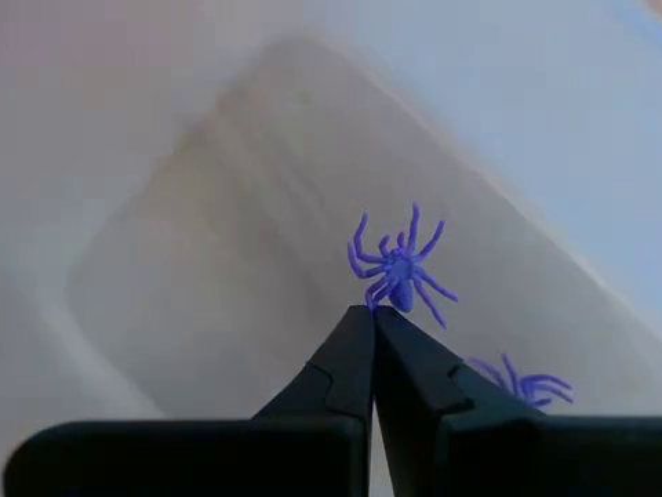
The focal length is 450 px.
Query: What's the depth of the spot at column 499, row 296 in this frame?
Result: ~11.8 cm.
Query: I'd like to know how much farther the spot at column 218, row 249 is than the spot at column 393, row 358 from where the camera is.
Result: ~4.2 cm.
Query: is the camera less than 26 cm away from the spot at column 386, row 301
(Y/N)
Result: Y.
Query: what depth is the spot at column 57, row 410 at
Result: ~12.7 cm.
Query: How far back from the lens is the spot at column 437, row 218?
Result: ~11.8 cm.
